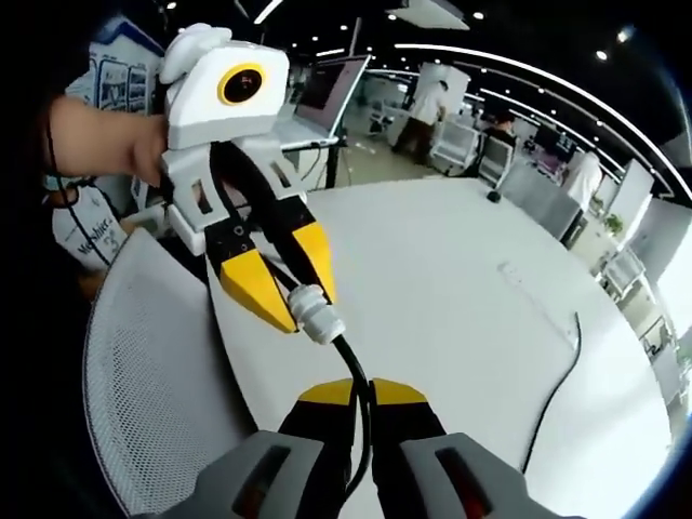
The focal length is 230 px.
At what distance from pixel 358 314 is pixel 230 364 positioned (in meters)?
0.20

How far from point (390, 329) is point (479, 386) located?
6.54 inches

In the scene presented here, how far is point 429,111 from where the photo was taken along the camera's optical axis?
8.634 ft

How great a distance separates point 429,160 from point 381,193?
2.84 meters

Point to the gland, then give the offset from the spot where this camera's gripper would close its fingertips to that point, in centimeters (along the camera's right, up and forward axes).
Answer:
[316,313], offset (-2.3, 4.1, -1.7)

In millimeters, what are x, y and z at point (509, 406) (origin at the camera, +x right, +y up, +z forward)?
(237, -210, 244)

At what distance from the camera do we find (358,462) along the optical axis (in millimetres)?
189

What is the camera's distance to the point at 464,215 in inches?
25.35

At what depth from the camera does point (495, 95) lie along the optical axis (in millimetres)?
3511

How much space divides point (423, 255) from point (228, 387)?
0.42m

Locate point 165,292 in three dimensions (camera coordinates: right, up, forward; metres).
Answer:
(-0.249, -0.031, 0.225)

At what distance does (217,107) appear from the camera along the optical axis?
0.09m

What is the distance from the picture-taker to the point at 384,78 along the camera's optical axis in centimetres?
386.5

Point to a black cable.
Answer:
(348, 362)

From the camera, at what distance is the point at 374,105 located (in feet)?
11.21

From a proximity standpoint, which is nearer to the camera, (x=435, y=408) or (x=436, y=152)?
(x=435, y=408)

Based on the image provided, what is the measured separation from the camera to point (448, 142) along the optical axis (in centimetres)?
223.9

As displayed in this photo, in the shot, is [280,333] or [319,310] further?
[280,333]

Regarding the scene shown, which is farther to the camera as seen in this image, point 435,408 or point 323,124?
point 323,124
